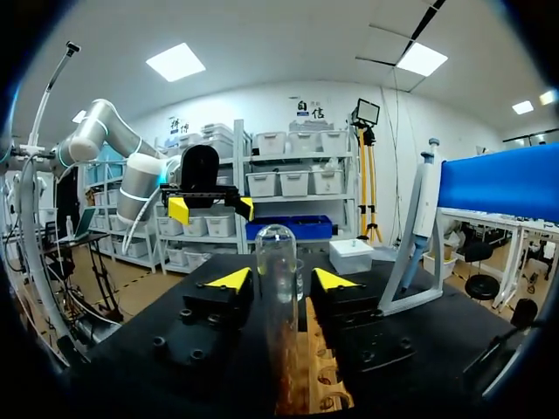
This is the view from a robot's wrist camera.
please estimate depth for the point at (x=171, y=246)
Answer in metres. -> ~2.187 metres.
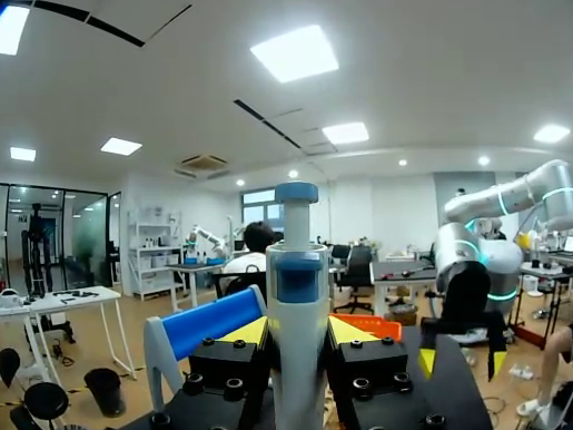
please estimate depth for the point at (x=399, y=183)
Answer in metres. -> ~4.996 metres.
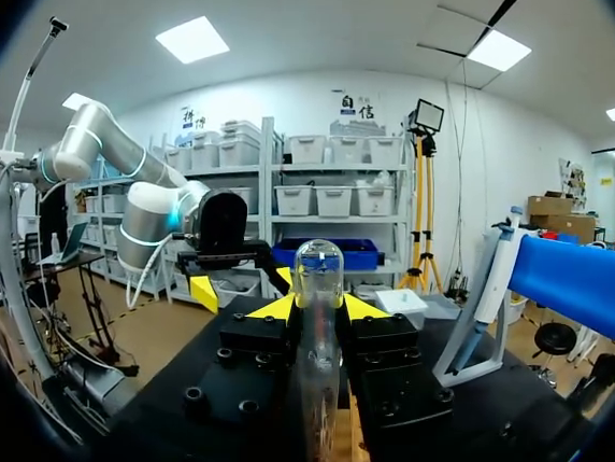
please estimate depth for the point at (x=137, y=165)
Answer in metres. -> ~0.491 metres.
